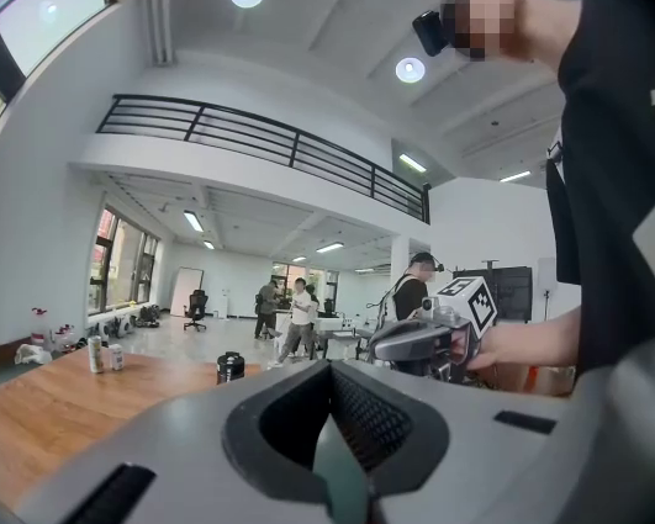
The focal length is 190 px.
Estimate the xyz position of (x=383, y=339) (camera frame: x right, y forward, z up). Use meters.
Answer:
(0.076, 0.237, -0.106)

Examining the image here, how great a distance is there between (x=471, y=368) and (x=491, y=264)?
301.7 centimetres

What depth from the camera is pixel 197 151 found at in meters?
1.822

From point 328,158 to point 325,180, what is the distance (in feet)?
1.923

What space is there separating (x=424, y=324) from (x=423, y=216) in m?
4.055

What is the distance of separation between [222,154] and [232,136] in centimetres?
49.1

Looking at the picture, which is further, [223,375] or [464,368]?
[223,375]

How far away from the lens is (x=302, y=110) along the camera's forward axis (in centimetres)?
267.1

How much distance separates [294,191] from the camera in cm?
235.0

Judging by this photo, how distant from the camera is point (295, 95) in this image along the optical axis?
8.642ft

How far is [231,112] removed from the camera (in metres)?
2.138

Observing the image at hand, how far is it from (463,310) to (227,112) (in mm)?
3387

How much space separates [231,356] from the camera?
1.340 feet

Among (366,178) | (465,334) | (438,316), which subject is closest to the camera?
(465,334)

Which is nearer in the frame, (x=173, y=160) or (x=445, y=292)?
(x=445, y=292)

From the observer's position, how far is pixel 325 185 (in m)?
2.543

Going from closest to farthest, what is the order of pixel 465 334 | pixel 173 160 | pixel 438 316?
pixel 465 334
pixel 438 316
pixel 173 160

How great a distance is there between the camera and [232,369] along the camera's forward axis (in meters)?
0.388

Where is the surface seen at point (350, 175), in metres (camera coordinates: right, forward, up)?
(0.393, 2.965, 1.451)

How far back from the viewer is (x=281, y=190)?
2.278 m

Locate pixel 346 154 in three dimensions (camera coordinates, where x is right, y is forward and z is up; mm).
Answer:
(320, 2964, 1852)

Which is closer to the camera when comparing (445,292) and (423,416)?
(423,416)

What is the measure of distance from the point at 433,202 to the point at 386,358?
14.470 ft
